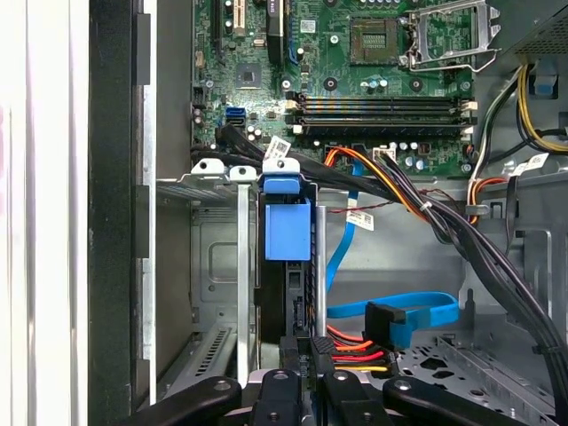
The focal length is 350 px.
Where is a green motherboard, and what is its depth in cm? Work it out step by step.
Location: (346, 46)
Edges: (193, 83), (472, 89)
Size in the image = sqrt((472 - 193)**2 + (89 - 83)**2) = 279 px
Physical size ~ 24.5 cm
Depth = focal length * physical size / size in the image = 350 * 24.5 / 279 = 30.7 cm
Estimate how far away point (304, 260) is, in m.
0.166
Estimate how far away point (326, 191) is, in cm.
28.2
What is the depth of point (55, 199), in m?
0.325
